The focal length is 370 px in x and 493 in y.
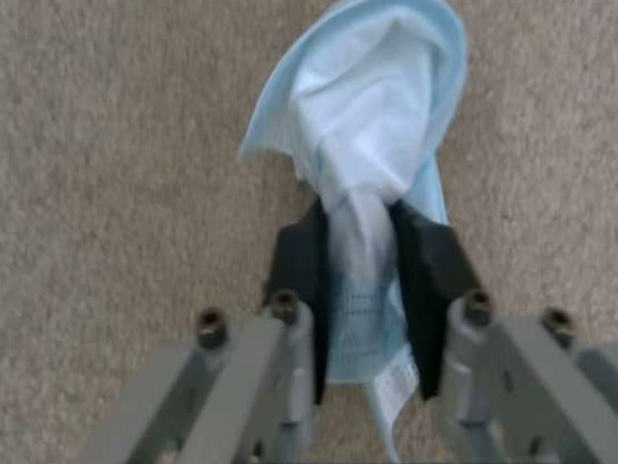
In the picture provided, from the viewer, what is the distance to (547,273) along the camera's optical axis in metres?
0.13

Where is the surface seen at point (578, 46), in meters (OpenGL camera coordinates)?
(0.100, 0.052, -0.129)

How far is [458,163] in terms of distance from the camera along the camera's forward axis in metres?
0.13

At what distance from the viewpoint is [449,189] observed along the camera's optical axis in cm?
13.5

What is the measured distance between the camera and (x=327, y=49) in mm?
113

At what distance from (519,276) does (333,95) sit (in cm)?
8.5

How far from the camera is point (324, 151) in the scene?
0.12 m

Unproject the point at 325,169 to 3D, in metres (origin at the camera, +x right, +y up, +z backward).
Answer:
(0.005, 0.015, -0.115)

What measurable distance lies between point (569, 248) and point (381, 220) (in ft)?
0.25

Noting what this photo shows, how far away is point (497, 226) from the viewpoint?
0.13 m

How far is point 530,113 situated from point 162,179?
0.440 ft

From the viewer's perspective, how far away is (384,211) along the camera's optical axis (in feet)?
0.37

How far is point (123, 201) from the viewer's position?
132 millimetres

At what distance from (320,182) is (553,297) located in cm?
9.2

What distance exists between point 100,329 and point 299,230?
0.08m

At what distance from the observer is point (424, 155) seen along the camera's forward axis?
0.13 m

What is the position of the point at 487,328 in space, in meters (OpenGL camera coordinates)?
(0.038, -0.015, -0.077)

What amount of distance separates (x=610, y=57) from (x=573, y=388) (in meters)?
0.12
